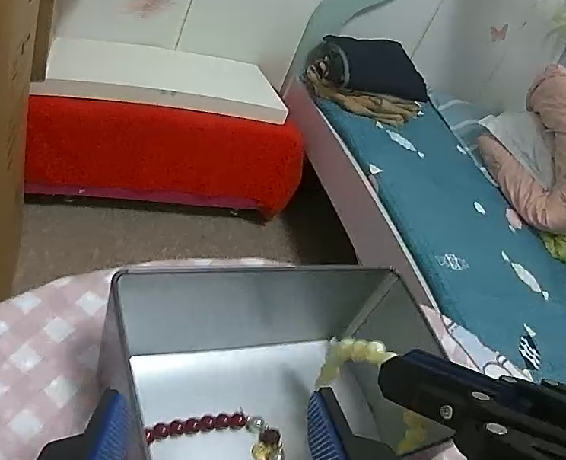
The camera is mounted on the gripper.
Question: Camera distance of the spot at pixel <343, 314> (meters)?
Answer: 0.254 m

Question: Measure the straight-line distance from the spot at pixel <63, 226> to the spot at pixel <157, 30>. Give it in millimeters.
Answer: 651 mm

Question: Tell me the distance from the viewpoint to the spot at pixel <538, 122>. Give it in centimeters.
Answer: 140.1 cm

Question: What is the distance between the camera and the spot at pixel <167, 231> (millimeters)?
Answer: 1331 mm

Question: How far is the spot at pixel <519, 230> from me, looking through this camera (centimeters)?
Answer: 128.0 cm

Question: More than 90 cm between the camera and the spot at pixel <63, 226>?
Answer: yes

